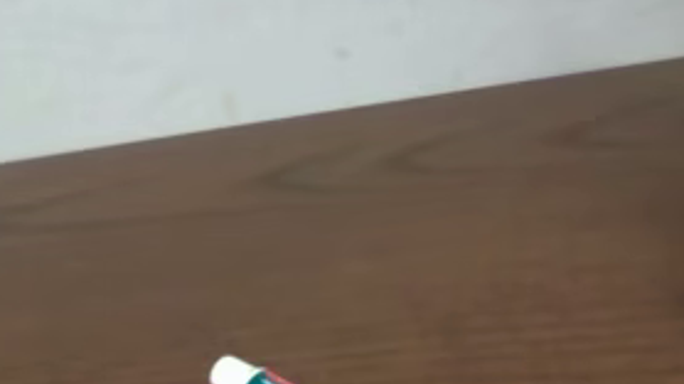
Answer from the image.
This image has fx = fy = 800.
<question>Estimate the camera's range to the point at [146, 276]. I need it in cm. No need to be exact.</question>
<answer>46 cm</answer>
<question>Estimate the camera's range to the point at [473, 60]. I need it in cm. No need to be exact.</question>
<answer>61 cm</answer>
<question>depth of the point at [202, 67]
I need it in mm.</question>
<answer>600 mm</answer>
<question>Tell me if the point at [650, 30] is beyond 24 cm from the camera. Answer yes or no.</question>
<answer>yes</answer>
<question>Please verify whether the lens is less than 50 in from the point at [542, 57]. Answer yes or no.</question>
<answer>yes</answer>
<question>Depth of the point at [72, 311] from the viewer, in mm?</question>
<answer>433 mm</answer>
